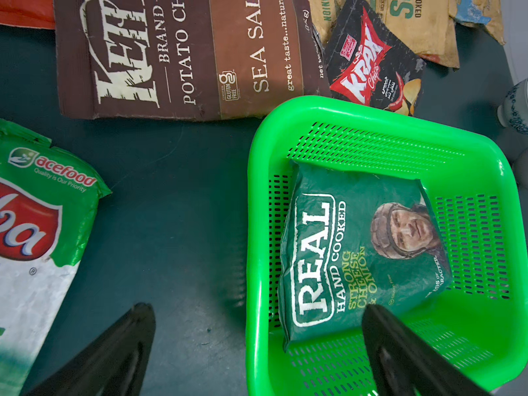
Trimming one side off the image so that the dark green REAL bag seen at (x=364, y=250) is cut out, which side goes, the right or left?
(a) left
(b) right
(b)
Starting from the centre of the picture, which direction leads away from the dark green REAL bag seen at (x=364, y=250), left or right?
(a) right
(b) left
(b)
